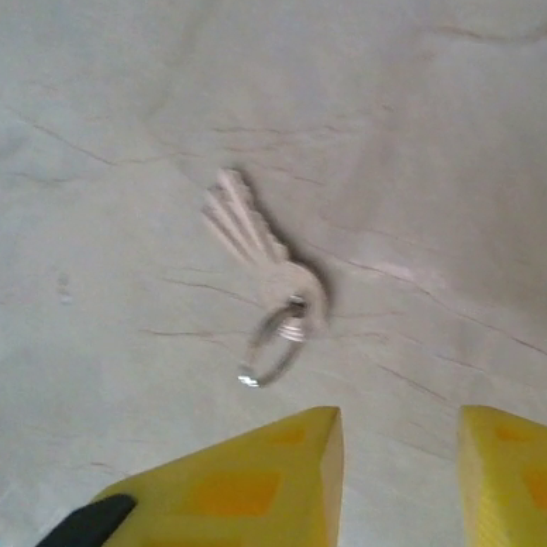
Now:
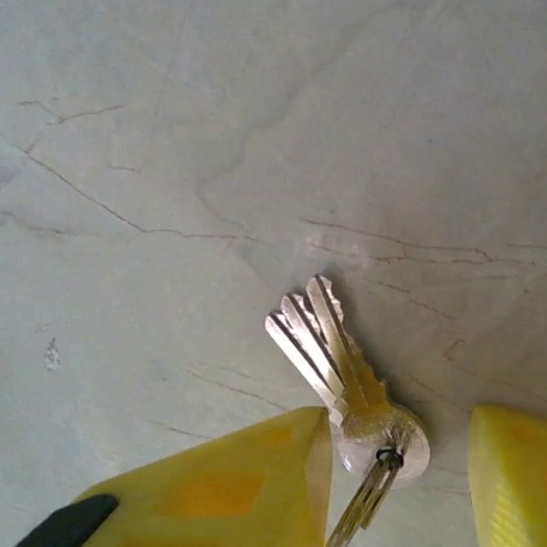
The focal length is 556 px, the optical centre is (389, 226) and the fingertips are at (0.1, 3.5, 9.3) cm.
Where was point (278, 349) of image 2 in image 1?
[214, 237]
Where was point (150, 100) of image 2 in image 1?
[107, 62]
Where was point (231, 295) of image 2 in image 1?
[178, 203]
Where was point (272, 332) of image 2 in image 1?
[207, 223]
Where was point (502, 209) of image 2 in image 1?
[335, 91]
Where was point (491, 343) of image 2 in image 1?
[349, 198]
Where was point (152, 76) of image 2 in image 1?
[106, 43]
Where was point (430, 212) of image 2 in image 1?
[291, 104]
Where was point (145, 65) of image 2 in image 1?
[100, 36]
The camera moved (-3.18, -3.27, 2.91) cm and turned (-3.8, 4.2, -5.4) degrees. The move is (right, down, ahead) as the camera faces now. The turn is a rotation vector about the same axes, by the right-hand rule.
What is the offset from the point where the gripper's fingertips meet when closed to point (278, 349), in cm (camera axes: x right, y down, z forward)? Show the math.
Same point in image 1: (214, 237)
Lens distortion: small
With the camera's turn undone = (214, 237) rotated by (3.8, -4.2, 5.4) degrees = (169, 181)
Disparity in y = 181 - 349 = -168 px
Pixels from centre = 181 - 226 = -45 px
Depth = (focal length * move down - pixels from centre * move ahead) / disparity = (556 * (-3.27) - (-45) * 2.91) / (-168) = (-1818.12 - (-130.95)) / (-168) = -1687.17 / (-168) = 10.0 cm
Right of the camera = (x - centre x) * depth / focal length = (278 - 389) * 10.0 / 556 = -2.0 cm
Down from the camera = (y - centre y) * depth / focal length = (349 - 226) * 10.0 / 556 = 2.2 cm
From the fingertips = (right, down, depth) - fingertips = (-2.0, 2.2, 10.0) - (0.1, 3.5, 9.3) = (-2.1, -1.3, 0.7) cm
Would closing now pinch that exact spot? maybe
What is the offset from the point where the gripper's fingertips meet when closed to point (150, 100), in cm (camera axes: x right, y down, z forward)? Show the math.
Same point in image 1: (107, 62)
Lens distortion: small
With the camera's turn undone = (107, 62) rotated by (3.8, -4.2, 5.4) degrees = (66, -16)
Disparity in y = -16 - 100 = -116 px
Pixels from centre = -16 - 226 = -242 px
Depth = (focal length * move down - pixels from centre * move ahead) / disparity = (556 * (-3.27) - (-242) * 2.91) / (-116) = (-1818.12 - (-704.22)) / (-116) = -1113.9 / (-116) = 9.6 cm
Right of the camera = (x - centre x) * depth / focal length = (150 - 389) * 9.6 / 556 = -4.1 cm
Down from the camera = (y - centre y) * depth / focal length = (100 - 226) * 9.6 / 556 = -2.2 cm
From the fingertips = (right, down, depth) - fingertips = (-4.1, -2.2, 9.6) - (0.1, 3.5, 9.3) = (-4.2, -5.7, 0.3) cm
Would closing now pinch that exact spot? no
